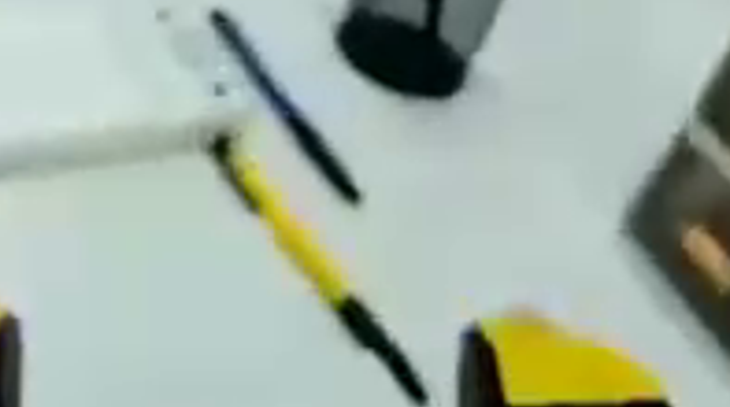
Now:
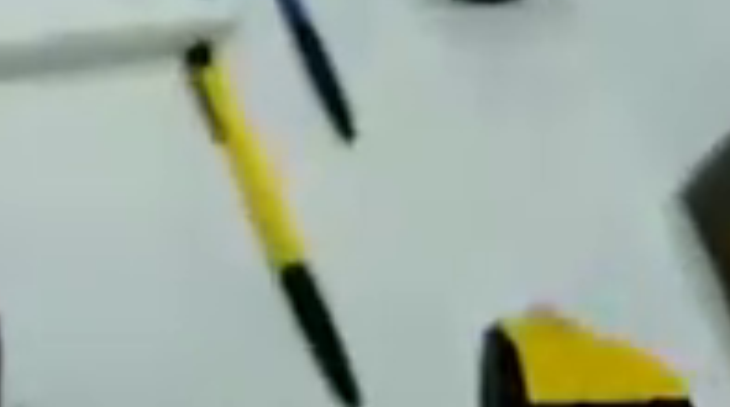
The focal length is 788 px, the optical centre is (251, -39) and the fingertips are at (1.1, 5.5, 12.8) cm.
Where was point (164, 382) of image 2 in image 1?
[271, 397]
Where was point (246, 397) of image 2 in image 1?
[339, 402]
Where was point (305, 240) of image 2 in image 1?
[348, 281]
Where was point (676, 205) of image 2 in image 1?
[622, 237]
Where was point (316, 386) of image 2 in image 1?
[393, 390]
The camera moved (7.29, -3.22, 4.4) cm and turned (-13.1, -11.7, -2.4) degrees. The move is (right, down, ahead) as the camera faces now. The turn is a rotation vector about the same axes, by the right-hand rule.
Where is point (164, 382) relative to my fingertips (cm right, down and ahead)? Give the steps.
Same point in image 1: (271, 397)
Lens distortion: large, but it mostly cancels out here
Corrected for the turn = (271, 397) rotated by (13.1, 11.7, 2.4) degrees = (413, 195)
Parallax in x = 413 - 164 = 249 px
Pixels from centre = 413 - 251 = 162 px
Depth = (focal length * move right - pixels from centre * move ahead) / parallax = (788 * 7.29 - 162 * 4.4) / 249 = (5744.52 - 712.8) / 249 = 5031.72 / 249 = 20.2 cm
Right of the camera: about -2.5 cm
Down from the camera: about 12.1 cm
Offset = (right, down, depth) - fingertips = (-2.5, 12.1, 20.2) - (1.1, 5.5, 12.8) = (-3.6, 6.6, 7.4) cm
Between the fingers? no
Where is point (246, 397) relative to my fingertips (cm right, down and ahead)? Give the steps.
Same point in image 1: (339, 402)
Lens distortion: large, but it mostly cancels out here
Corrected for the turn = (339, 402) rotated by (13.1, 11.7, 2.4) degrees = (478, 207)
Parallax in x = 478 - 246 = 232 px
Pixels from centre = 478 - 251 = 227 px
Depth = (focal length * move right - pixels from centre * move ahead) / parallax = (788 * 7.29 - 227 * 4.4) / 232 = (5744.52 - 998.8) / 232 = 4745.72 / 232 = 20.5 cm
Right of the camera: about -0.1 cm
Down from the camera: about 12.8 cm
Offset = (right, down, depth) - fingertips = (-0.1, 12.8, 20.5) - (1.1, 5.5, 12.8) = (-1.2, 7.3, 7.7) cm
Between the fingers? no
